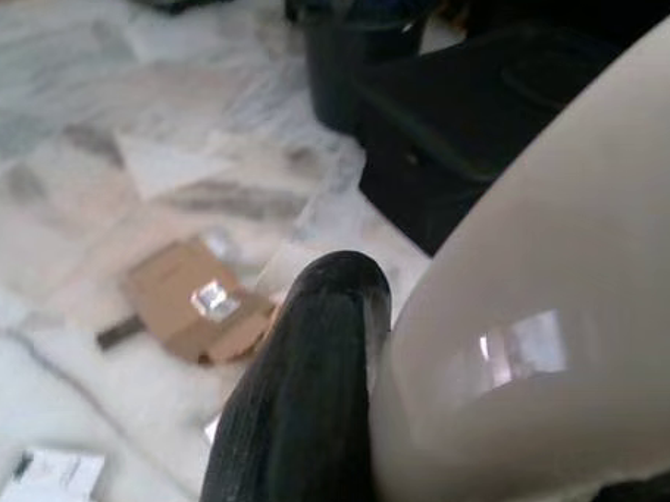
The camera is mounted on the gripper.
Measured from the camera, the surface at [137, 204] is 113.8 cm away.
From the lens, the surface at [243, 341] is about 83.7 cm away.
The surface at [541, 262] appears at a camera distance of 6.4 cm.
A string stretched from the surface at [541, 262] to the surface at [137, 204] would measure 114.5 cm.
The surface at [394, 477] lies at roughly 7.0 cm from the camera.
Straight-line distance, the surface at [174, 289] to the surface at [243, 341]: 17.6 cm.
